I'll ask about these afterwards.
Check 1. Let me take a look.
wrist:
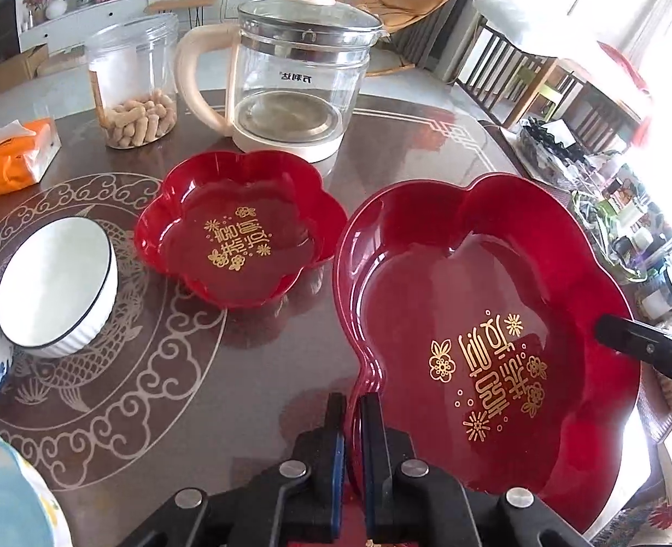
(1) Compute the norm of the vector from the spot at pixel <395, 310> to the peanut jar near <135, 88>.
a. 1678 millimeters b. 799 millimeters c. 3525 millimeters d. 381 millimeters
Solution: d
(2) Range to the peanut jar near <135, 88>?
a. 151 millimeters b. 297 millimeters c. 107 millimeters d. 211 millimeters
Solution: b
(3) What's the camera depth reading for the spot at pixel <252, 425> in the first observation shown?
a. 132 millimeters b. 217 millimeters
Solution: b
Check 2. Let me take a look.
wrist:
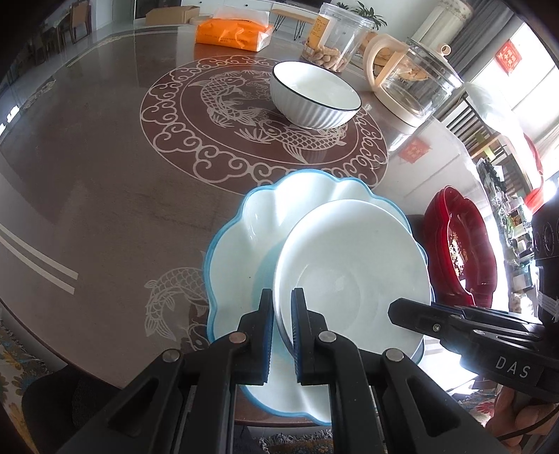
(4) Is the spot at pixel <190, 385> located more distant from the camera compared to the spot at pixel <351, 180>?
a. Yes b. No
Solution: b
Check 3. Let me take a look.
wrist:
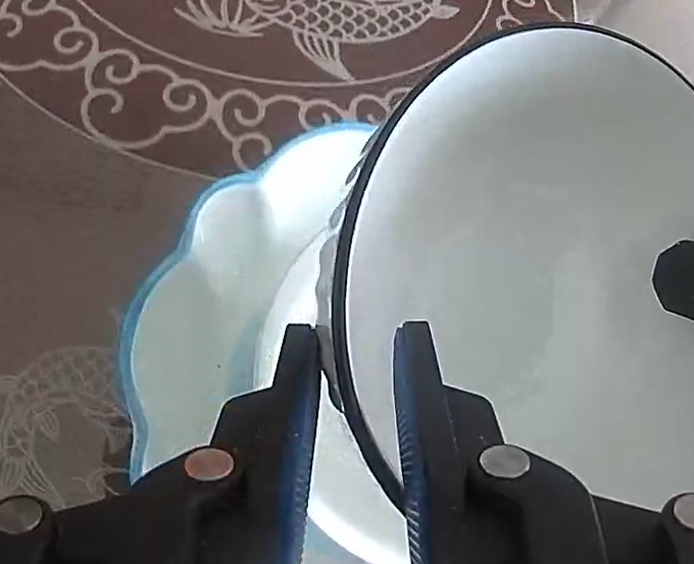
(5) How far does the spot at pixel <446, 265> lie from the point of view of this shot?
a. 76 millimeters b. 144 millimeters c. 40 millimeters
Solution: b
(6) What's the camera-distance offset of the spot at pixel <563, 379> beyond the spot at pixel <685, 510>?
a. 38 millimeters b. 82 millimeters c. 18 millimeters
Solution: b
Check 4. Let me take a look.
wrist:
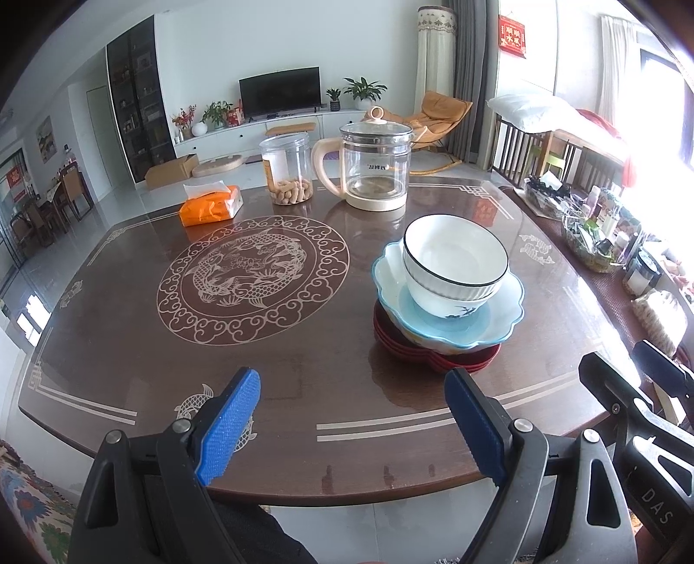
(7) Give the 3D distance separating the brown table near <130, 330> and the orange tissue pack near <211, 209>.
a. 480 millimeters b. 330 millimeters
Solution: b
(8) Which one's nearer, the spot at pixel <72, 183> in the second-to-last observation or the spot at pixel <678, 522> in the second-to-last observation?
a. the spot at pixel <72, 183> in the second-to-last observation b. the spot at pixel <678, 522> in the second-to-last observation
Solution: b
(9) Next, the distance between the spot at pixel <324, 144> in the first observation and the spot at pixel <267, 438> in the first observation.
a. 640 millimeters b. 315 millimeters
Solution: b
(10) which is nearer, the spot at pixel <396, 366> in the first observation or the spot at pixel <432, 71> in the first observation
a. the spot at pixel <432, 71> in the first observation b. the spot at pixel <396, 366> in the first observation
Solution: b
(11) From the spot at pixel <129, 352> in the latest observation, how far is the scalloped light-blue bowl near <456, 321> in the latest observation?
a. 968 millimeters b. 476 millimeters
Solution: b
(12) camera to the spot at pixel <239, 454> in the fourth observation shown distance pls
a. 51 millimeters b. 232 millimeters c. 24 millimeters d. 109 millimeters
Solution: b
